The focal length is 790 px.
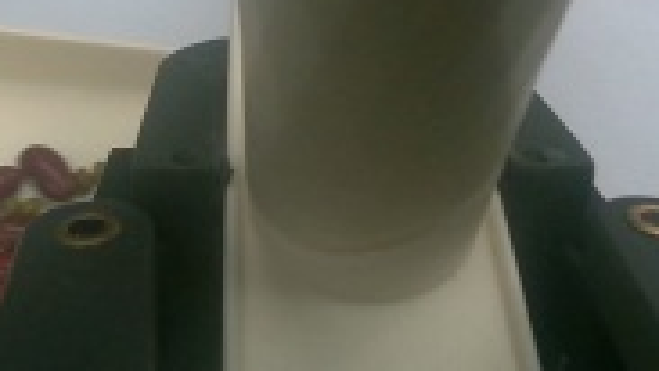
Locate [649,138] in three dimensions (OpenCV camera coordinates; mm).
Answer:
(89, -14, 226)

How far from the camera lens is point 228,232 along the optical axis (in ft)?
0.270

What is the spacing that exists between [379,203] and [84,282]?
0.027 meters

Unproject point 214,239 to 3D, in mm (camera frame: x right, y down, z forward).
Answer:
(-12, 6, 82)

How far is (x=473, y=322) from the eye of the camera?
79 millimetres

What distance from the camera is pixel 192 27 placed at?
0.709ft

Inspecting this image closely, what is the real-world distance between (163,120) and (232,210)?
1.5 cm

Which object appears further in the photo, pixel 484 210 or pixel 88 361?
pixel 484 210

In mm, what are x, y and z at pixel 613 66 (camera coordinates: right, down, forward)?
(87, -37, 244)

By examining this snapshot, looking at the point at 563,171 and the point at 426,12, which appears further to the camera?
the point at 563,171

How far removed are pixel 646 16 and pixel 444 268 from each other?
0.216 meters

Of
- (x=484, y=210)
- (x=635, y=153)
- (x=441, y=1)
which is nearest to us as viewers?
(x=441, y=1)

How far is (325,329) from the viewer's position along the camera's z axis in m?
0.078

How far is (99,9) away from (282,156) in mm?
159

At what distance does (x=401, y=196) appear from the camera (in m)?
0.072

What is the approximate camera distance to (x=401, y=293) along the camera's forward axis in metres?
0.080

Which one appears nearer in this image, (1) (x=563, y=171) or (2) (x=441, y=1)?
(2) (x=441, y=1)

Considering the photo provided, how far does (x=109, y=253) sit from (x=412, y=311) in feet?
0.099

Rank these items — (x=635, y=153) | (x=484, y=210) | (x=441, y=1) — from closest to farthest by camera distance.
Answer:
(x=441, y=1)
(x=484, y=210)
(x=635, y=153)

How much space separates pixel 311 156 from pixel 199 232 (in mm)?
18

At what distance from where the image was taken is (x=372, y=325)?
7.9 cm

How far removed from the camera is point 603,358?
77 mm

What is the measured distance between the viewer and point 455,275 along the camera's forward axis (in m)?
0.082
